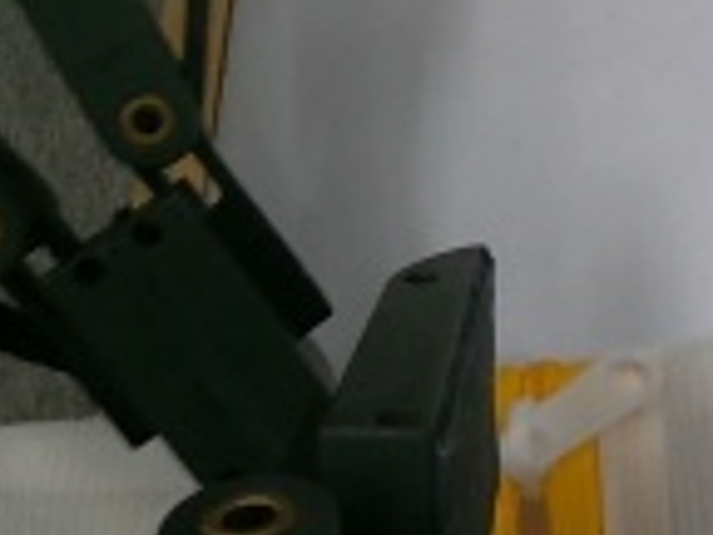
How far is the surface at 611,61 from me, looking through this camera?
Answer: 158 millimeters.
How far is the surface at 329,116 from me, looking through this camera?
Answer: 167 millimeters.
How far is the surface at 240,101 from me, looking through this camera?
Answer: 173 millimeters.
